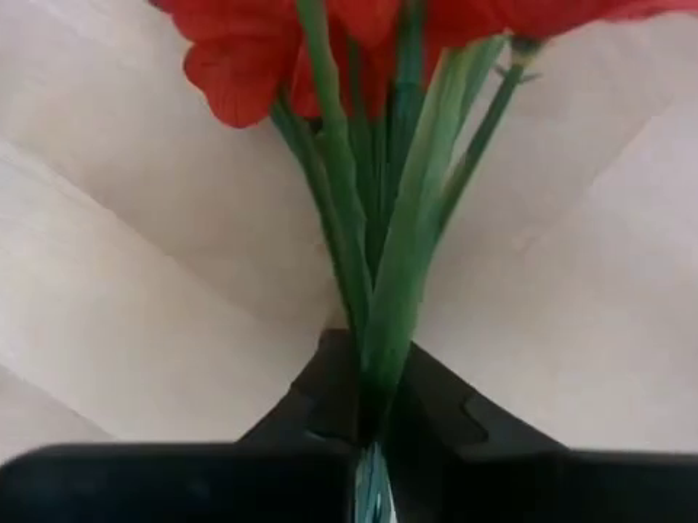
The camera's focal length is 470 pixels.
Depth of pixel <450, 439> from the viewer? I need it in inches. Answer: Depth: 2.4 in.
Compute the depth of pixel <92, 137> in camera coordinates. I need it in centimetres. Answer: I'd estimate 9.2 cm.
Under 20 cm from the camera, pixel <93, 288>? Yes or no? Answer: yes
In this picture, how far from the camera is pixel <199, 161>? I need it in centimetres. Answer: Roughly 9.6 cm.
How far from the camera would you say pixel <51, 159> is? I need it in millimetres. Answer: Depth: 92 mm.
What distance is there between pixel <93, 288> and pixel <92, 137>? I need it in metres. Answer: Somewhere around 0.032 m.
